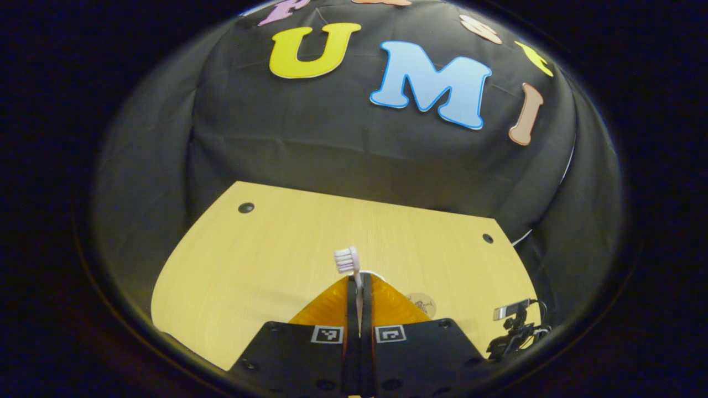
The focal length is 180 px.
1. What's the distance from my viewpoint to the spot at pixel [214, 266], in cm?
Approx. 29.2 cm
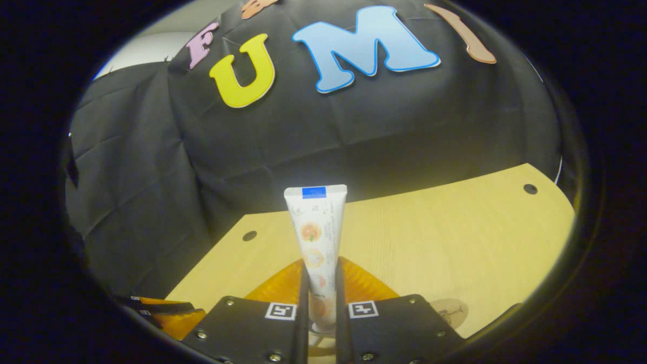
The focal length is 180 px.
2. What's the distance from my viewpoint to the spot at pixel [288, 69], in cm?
Approx. 42.1 cm
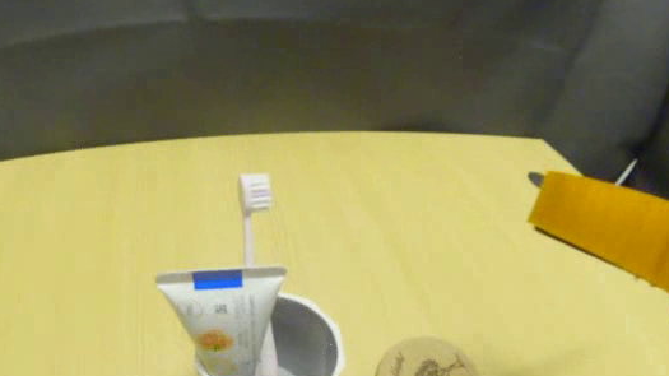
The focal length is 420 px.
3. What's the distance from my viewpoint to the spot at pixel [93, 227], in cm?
Approx. 36.0 cm
